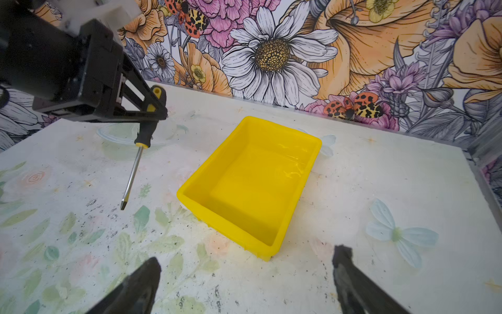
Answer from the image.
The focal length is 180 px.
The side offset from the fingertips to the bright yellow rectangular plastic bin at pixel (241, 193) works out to 7 millimeters left.
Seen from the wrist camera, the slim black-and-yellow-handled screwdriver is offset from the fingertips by 125 millimeters left.
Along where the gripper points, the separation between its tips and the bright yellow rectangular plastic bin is 238 millimeters.
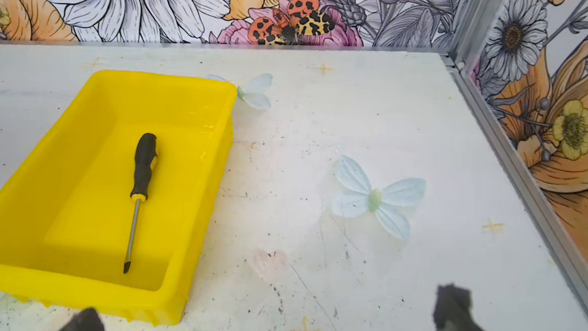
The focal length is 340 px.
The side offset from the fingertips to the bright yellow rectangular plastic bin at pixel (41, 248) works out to 220 millimeters left.
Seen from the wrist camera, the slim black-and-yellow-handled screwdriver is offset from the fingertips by 136 millimeters left.
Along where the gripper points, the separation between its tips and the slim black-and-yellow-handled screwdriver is 266 millimeters.
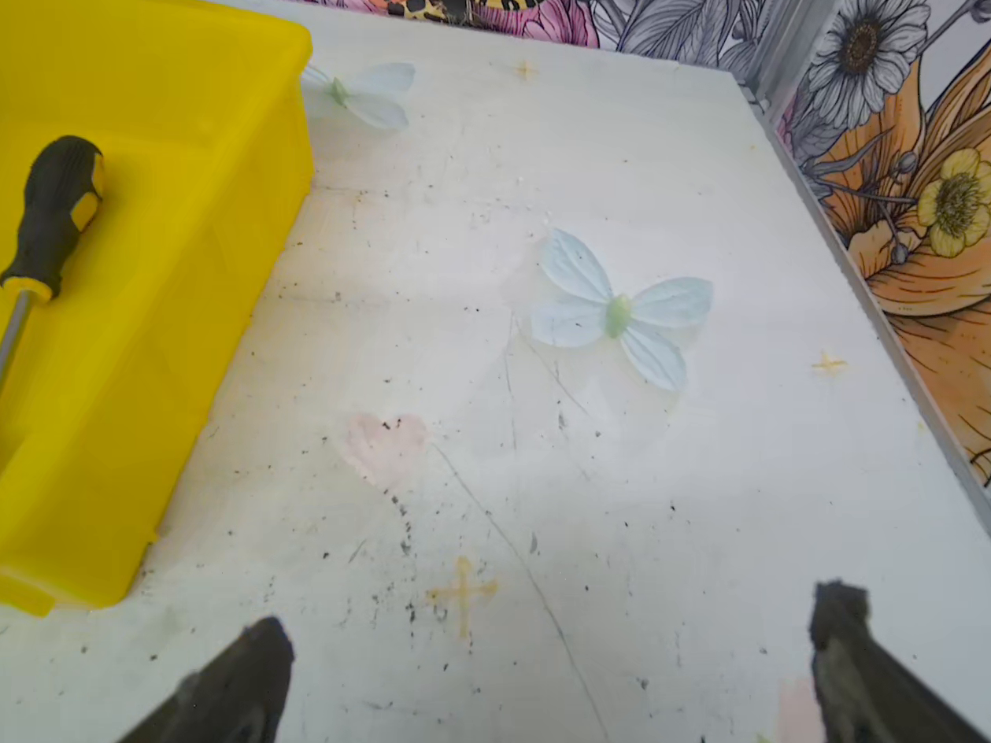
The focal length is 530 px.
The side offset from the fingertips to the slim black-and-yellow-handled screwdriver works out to 212 millimeters left.
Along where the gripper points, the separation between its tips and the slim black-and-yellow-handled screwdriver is 177 millimeters.
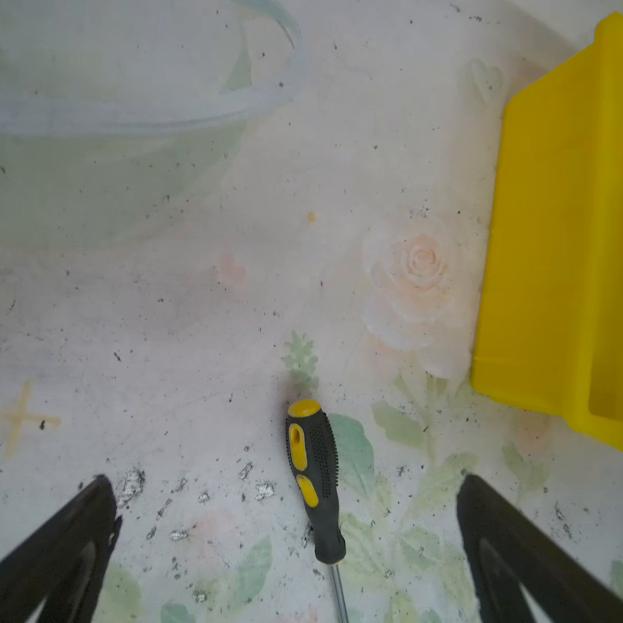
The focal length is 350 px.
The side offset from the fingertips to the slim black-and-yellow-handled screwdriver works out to 13 millimeters right.
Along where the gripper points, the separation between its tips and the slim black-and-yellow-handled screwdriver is 65 millimeters.
